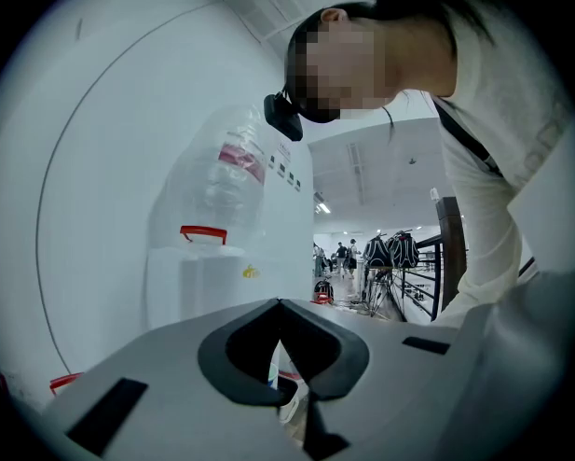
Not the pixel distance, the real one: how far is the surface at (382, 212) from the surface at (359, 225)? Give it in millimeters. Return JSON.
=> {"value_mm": 1109}
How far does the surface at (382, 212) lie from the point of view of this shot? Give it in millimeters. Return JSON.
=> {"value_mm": 5044}
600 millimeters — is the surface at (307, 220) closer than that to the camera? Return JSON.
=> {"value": false}
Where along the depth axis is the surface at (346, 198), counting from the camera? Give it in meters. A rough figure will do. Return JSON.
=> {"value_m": 4.85}
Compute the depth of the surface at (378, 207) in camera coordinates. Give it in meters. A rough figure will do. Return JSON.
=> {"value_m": 4.94}
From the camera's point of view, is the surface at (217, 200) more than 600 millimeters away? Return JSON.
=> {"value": false}
